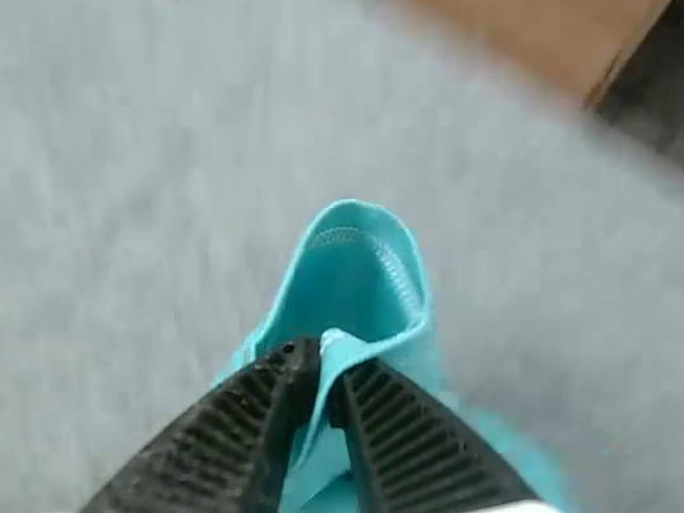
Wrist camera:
Report the depth value at the surface at (500,394). Answer in a sentence.
Its depth is about 32.0 centimetres.

Need depth of the surface at (263,160) from the camera. Tell me briefly.
Depth: 37.3 centimetres.

What's the z-distance of the surface at (162,174) from the camera? Tell me briefly.
About 36.8 centimetres.

Where along the depth axis is the surface at (206,82), counting from the camera? Answer in a sentence.
It's roughly 39.5 centimetres from the lens.

What's the depth to the surface at (148,494)? Tell me briefly.
8.5 centimetres or so.

